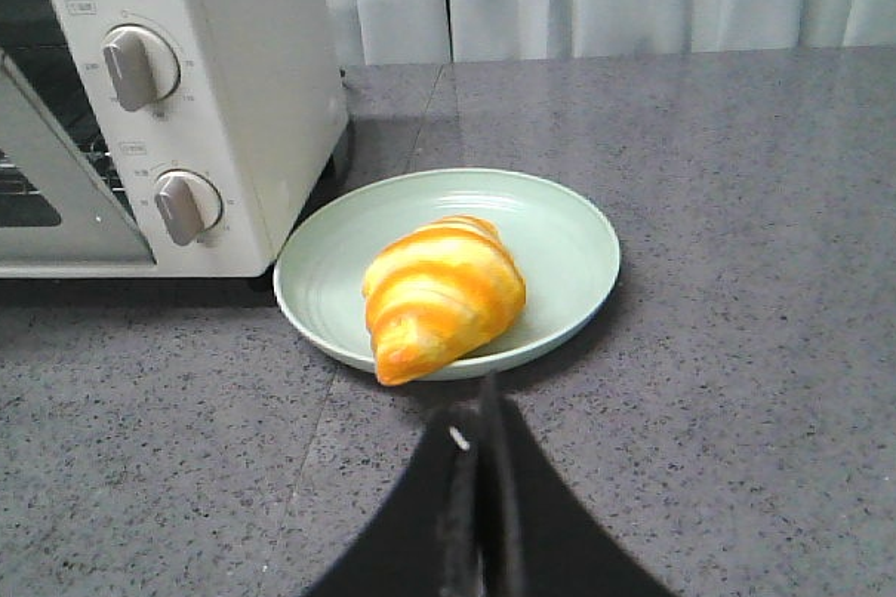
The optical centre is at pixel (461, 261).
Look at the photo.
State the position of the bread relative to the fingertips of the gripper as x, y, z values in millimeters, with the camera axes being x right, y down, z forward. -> (-11, -19, 221)
